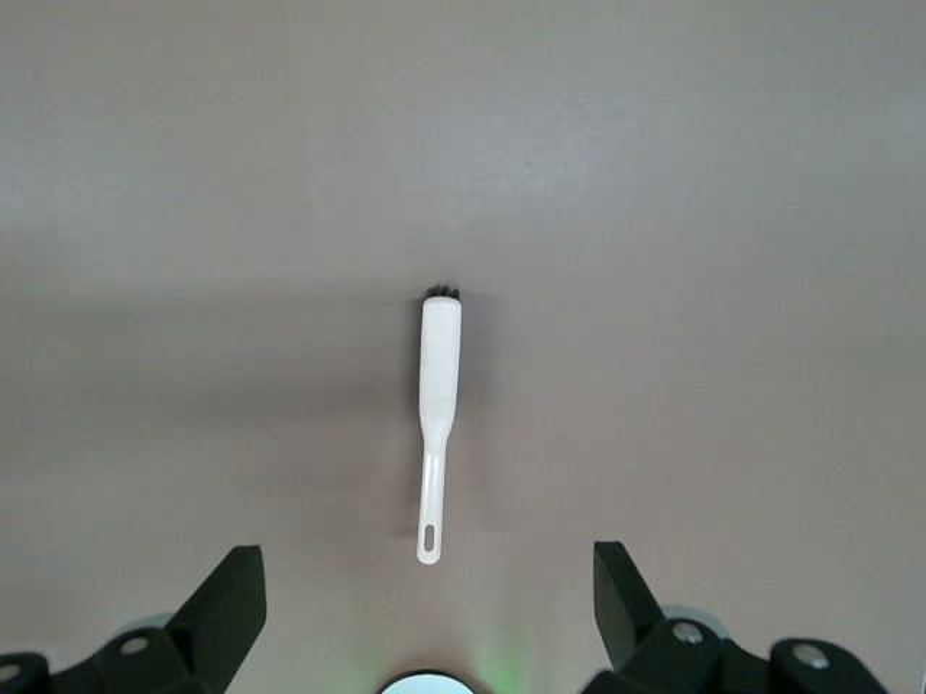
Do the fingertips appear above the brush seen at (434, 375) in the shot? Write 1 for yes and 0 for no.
0
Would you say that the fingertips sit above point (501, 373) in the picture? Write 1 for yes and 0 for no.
0
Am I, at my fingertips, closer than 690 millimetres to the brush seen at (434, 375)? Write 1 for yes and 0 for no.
1
